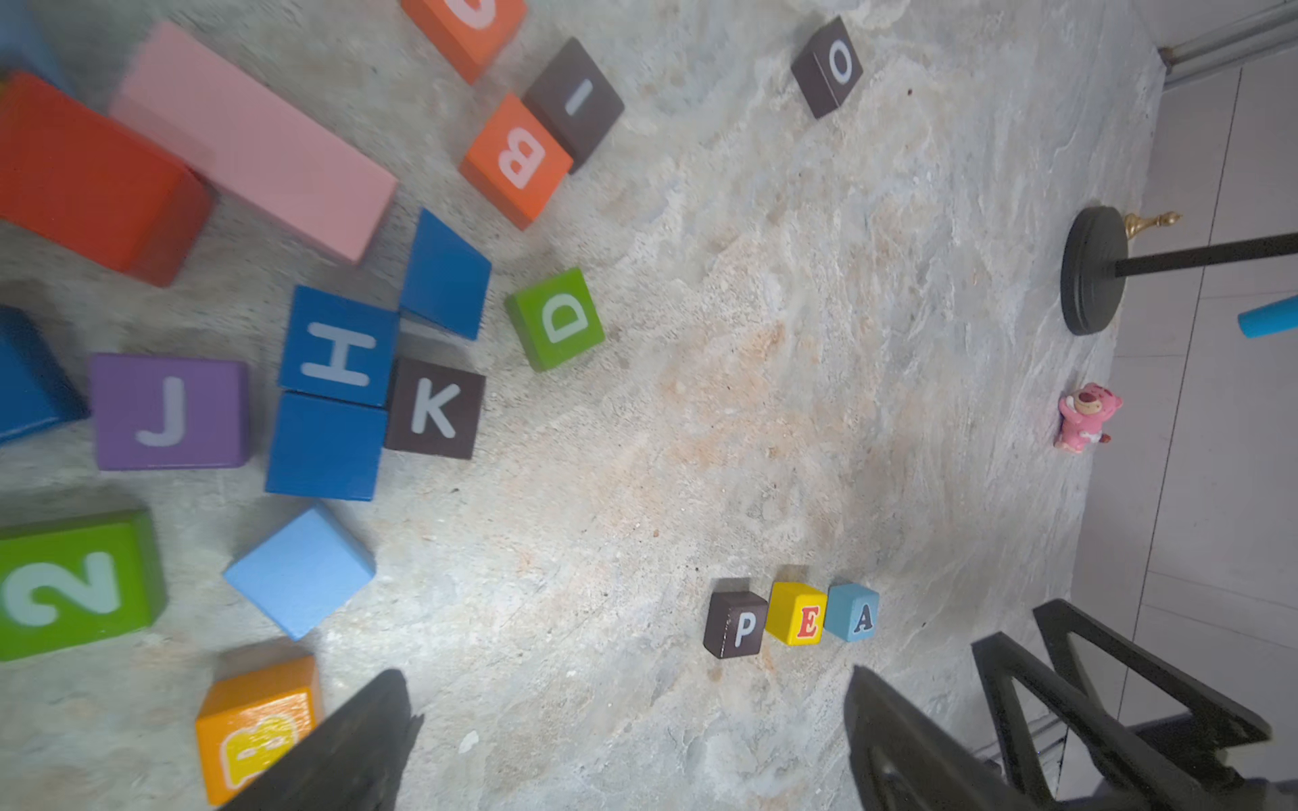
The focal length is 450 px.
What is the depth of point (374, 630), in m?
0.166
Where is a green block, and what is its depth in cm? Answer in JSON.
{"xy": [551, 311], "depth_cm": 17.1}
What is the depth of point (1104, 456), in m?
0.582
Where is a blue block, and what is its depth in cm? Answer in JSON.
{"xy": [308, 567], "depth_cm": 14.2}
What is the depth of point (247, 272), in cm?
13.9
